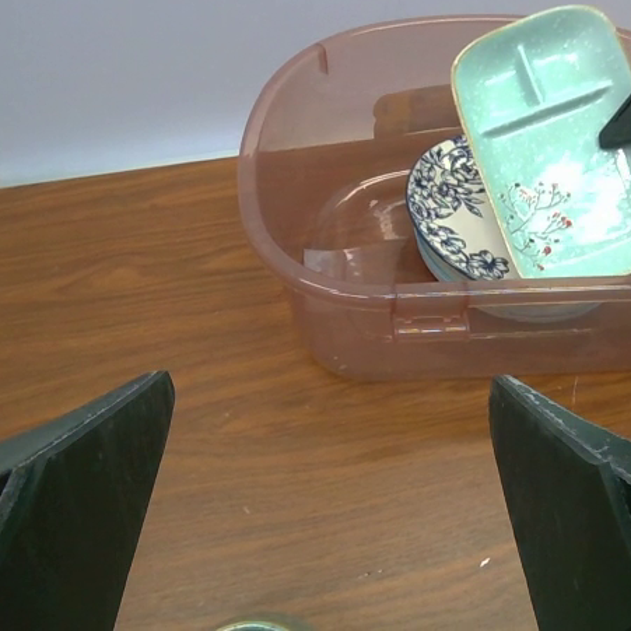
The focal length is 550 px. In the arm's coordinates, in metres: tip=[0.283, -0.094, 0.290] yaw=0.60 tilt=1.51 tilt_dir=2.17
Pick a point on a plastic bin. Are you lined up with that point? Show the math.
Plastic bin: pixel (342, 123)
Where the gripper would land if it went straight down: (348, 591)
Gap right in the picture ≈ -0.005 m
Gap up in the picture ≈ 0.400 m
Picture right, in the arm's axes = (cos(yaw), sin(yaw)) = (cos(0.60), sin(0.60)) = (0.825, 0.565)
Picture up, in the arm's axes = (-sin(yaw), cos(yaw)) = (-0.565, 0.825)
Move = gap right × picture right + gap up × picture up = -0.005 × (0.825, 0.565) + 0.400 × (-0.565, 0.825) = (-0.230, 0.327) m
Target = tip + move = (0.283, -0.094) + (-0.230, 0.327) = (0.053, 0.233) m
Length of the move = √((-0.230)² + 0.327²) = 0.400 m
Lined up (within 0.02 m)? 0.400 ≥ 0.02, so no
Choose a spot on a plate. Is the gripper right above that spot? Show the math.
Plate: pixel (584, 210)
Where the gripper would land if it went straight down: (348, 591)
Gap right in the picture ≈ 0.190 m
Gap up in the picture ≈ 0.249 m
Picture right, in the arm's axes = (cos(yaw), sin(yaw)) = (cos(0.60), sin(0.60)) = (0.825, 0.565)
Picture up, in the arm's axes = (-sin(yaw), cos(yaw)) = (-0.565, 0.825)
Move = gap right × picture right + gap up × picture up = 0.190 × (0.825, 0.565) + 0.249 × (-0.565, 0.825) = (0.016, 0.313) m
Target = tip + move = (0.283, -0.094) + (0.016, 0.313) = (0.299, 0.219) m
Length of the move = √(0.016² + 0.313²) = 0.313 m
Lined up (within 0.02 m)? 0.313 ≥ 0.02, so no
